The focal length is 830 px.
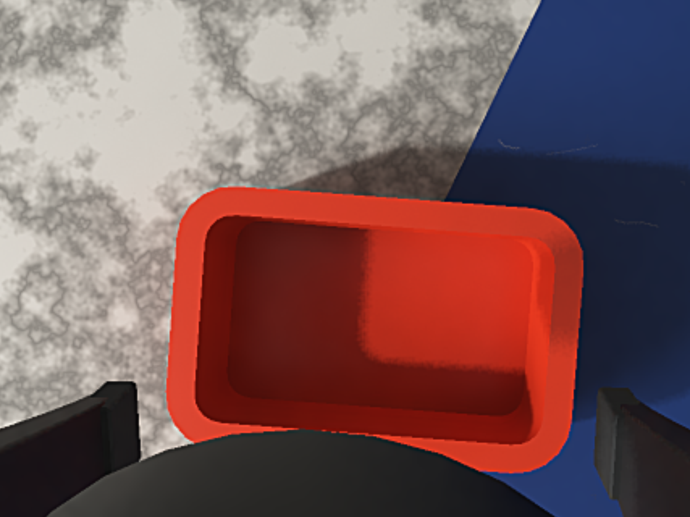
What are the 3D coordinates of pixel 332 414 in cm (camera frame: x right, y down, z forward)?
(-0.4, 4.7, 25.1)

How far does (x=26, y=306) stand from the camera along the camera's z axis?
28.0cm

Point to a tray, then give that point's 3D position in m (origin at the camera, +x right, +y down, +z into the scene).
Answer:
[377, 322], at (0.011, 0.021, 0.267)

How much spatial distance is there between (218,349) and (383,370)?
2.07 inches

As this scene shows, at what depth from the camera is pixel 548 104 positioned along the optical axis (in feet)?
0.871

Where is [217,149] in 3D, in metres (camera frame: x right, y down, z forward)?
(-0.041, -0.035, 0.275)

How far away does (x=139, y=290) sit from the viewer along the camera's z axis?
0.910 feet

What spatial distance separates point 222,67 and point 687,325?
0.173 meters

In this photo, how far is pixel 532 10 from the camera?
0.267 metres

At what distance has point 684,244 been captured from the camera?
0.860ft

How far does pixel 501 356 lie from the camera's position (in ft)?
0.866

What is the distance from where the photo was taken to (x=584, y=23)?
26.4 cm

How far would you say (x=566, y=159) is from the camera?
26.5 centimetres

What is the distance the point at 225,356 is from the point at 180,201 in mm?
53
